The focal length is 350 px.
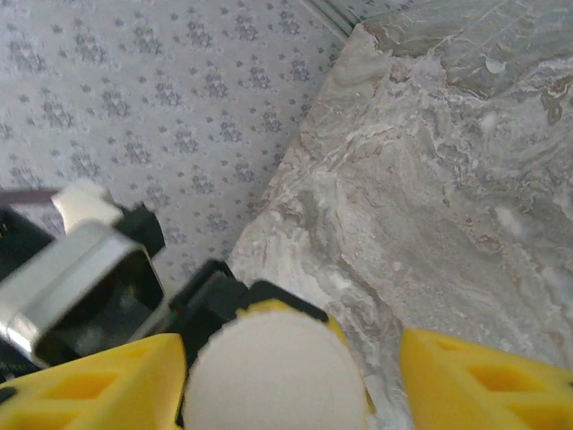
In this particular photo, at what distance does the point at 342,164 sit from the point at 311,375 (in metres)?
0.455

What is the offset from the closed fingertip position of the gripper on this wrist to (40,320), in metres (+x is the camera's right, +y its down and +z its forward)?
(-0.069, -0.007, 0.002)

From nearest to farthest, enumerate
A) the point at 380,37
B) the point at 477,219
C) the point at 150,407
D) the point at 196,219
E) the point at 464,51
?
1. the point at 150,407
2. the point at 477,219
3. the point at 464,51
4. the point at 380,37
5. the point at 196,219

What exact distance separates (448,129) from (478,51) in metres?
0.100

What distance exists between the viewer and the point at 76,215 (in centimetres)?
13.0

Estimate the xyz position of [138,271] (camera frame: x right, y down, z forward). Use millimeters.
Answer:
(-51, 19, 120)

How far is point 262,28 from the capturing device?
25.14 inches

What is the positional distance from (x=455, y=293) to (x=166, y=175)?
52.5cm

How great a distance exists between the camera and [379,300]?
0.370 m

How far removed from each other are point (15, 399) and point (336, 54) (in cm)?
76.0

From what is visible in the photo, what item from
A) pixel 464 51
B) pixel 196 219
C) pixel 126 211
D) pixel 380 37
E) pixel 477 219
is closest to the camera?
pixel 126 211

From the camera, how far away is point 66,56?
1.742ft

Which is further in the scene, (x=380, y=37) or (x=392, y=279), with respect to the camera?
(x=380, y=37)

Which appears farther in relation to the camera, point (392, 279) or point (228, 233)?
point (228, 233)

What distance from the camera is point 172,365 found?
87 millimetres

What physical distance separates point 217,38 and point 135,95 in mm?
174

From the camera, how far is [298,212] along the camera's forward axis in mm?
555

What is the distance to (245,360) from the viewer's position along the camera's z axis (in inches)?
3.20

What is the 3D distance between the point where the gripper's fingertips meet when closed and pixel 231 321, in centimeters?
6.8

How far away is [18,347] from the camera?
3.82 inches

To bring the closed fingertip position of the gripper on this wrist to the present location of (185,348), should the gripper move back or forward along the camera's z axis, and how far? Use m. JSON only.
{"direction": "forward", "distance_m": 0.063}

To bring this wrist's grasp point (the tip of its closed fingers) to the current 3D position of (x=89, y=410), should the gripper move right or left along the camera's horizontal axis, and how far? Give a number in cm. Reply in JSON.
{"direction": "left", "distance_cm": 3.4}

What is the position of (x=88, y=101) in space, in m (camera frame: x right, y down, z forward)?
(-0.323, -0.184, 0.561)

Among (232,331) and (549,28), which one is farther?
(549,28)

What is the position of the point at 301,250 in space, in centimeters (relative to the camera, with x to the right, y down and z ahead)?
(2.0, 5.1, 51.1)

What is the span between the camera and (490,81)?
365mm

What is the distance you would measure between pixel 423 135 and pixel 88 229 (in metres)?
0.386
